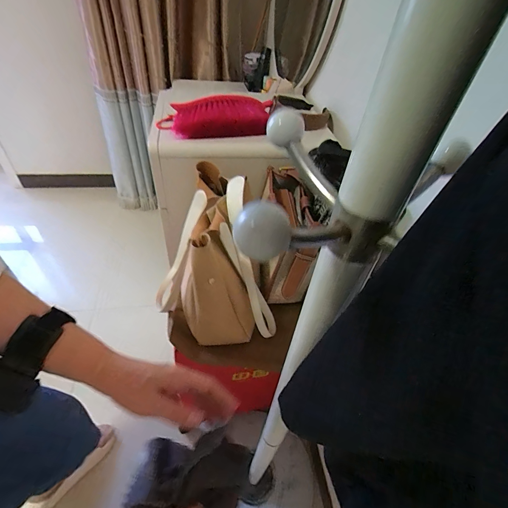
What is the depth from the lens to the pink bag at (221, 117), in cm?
63.5
